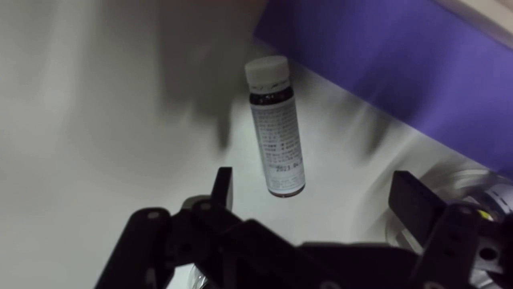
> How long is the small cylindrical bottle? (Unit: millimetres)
About 81 mm
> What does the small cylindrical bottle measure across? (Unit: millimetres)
About 23 mm
